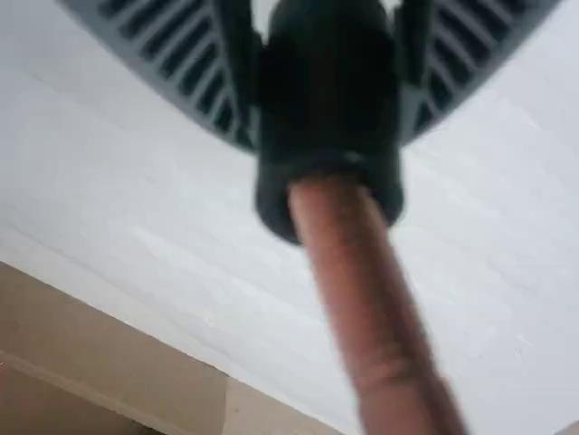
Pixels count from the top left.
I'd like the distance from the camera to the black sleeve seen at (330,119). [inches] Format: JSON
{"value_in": 2.9}
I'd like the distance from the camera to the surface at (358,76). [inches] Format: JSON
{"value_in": 3.0}
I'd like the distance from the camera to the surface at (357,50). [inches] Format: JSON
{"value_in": 3.1}
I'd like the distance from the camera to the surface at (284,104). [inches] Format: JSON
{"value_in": 3.1}
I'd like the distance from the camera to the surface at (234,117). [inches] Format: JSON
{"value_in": 3.3}
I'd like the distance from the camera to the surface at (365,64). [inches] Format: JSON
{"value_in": 3.0}
